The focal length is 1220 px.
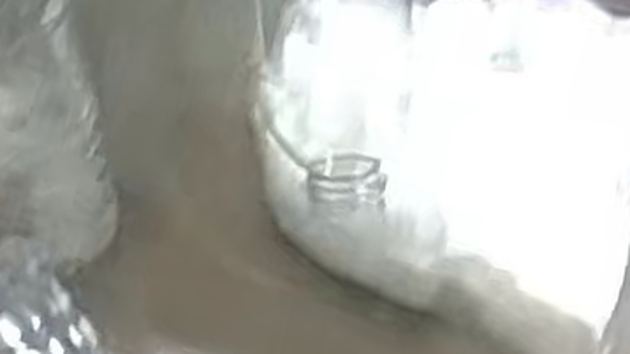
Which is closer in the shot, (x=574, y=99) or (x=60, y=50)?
(x=60, y=50)

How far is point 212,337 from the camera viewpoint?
0.59 meters

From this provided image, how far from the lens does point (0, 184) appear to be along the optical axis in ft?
1.87

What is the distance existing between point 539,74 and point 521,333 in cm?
16.7

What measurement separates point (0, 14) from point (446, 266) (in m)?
0.22

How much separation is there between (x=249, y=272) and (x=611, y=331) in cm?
18.0

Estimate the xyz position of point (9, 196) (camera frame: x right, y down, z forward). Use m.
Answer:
(-0.143, 0.009, 0.573)

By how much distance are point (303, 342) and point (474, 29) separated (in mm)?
207

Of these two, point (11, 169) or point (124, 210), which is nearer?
point (11, 169)

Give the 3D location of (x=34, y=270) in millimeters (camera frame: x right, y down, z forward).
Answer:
(-87, 29, 381)

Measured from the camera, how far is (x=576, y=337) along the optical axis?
0.55 meters

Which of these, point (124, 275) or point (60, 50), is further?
point (124, 275)

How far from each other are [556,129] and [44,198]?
26.7cm

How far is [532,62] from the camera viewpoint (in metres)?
0.66

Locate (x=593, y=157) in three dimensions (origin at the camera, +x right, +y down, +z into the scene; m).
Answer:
(0.142, -0.010, 0.624)

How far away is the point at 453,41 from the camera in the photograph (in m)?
0.68

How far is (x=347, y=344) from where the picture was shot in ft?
1.92

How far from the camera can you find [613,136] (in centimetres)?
62.1

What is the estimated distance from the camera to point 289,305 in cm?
60.2

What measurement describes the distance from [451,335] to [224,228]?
5.33 inches

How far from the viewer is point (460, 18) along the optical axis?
678mm
